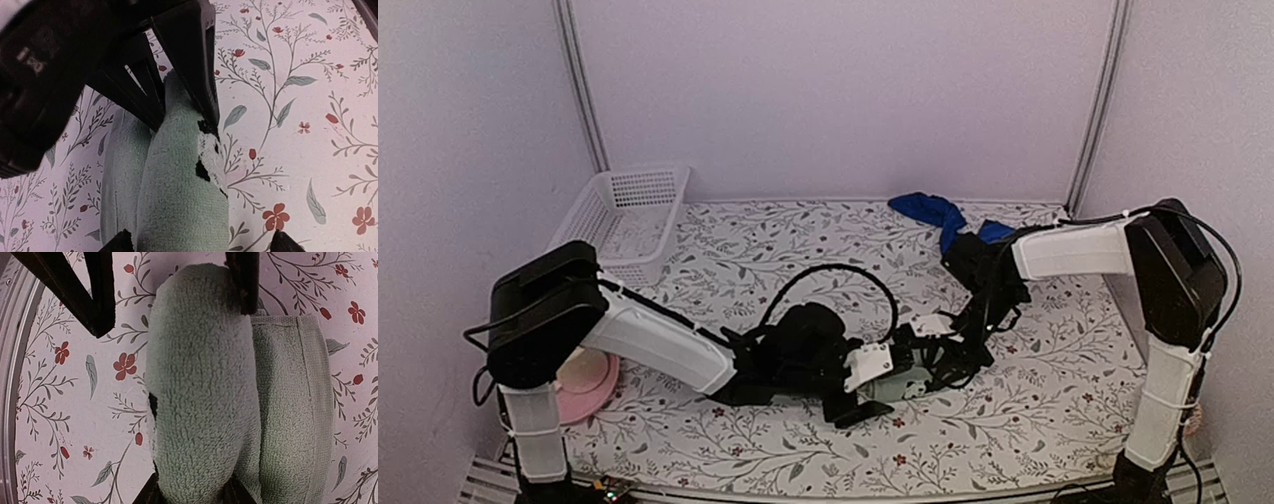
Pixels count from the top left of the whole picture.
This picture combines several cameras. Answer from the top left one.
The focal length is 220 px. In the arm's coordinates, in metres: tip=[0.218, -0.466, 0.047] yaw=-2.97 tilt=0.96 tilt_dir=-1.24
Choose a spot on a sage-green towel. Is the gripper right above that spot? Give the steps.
Sage-green towel: at (180, 200)
Spot straight below the gripper: (201, 243)
Gap right in the image ≈ -0.007 m
Gap up in the image ≈ 0.019 m
Image right, in the arm's axes = (cos(yaw), sin(yaw)) = (cos(-2.97), sin(-2.97)) = (-0.985, -0.171)
Image up, in the arm's axes = (-sin(yaw), cos(yaw)) = (0.171, -0.985)
Move = gap right × image right + gap up × image up = -0.007 × (-0.985, -0.171) + 0.019 × (0.171, -0.985) = (0.010, -0.018) m
Goal = tip + move = (0.218, -0.466) + (0.010, -0.018) = (0.228, -0.484) m
Distance to move = √(0.010² + (-0.018)²) = 0.021 m
Lined up (within 0.02 m)? 0.021 ≥ 0.02, so no
